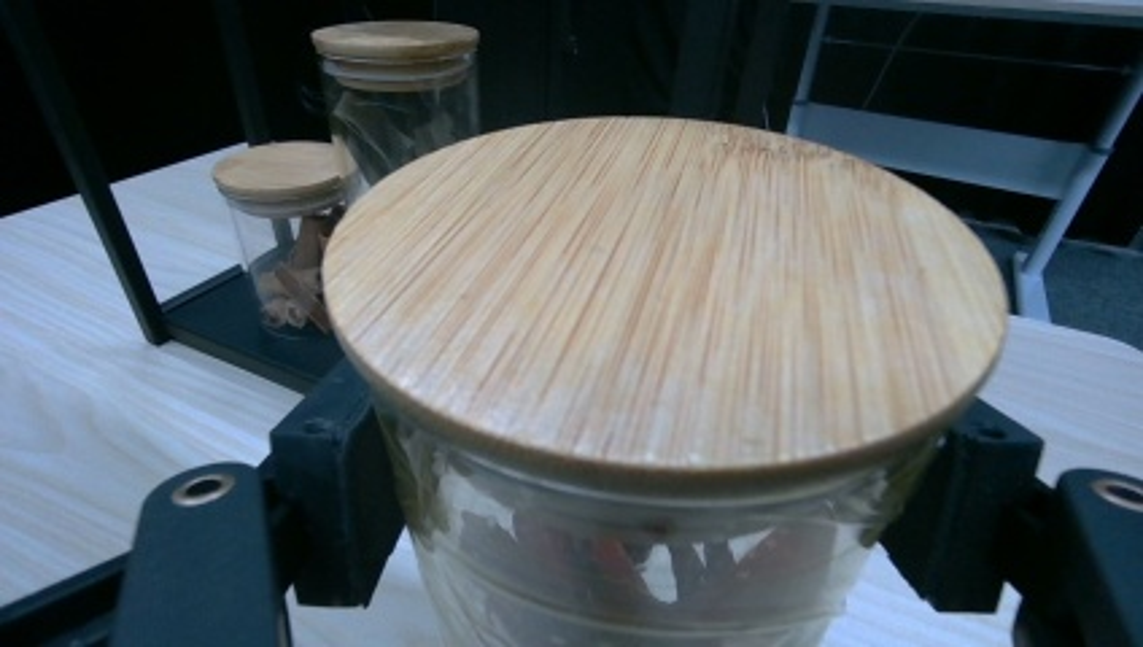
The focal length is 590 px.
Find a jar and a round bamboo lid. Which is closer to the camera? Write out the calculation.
Jar: at (279, 181), depth ≈ 27.4 cm
Round bamboo lid: at (661, 303), depth ≈ 5.5 cm
Depths: 5.5 < 27.4
Answer: round bamboo lid
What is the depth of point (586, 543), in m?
0.05
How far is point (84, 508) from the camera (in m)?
0.25
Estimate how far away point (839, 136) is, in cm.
177.6
